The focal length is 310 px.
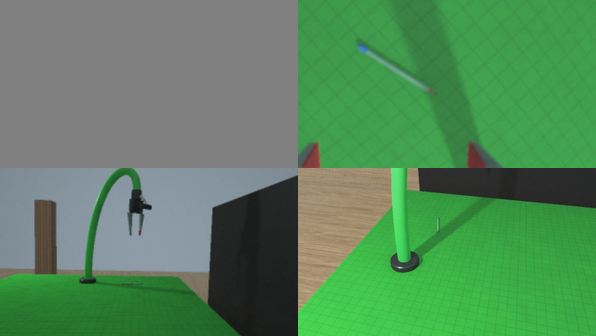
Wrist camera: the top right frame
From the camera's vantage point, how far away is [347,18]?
1.194 feet

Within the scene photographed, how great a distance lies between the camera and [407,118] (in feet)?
1.335

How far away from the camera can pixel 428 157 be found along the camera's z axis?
426 millimetres

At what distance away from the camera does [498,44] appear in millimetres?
400

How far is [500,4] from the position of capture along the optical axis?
1.269ft
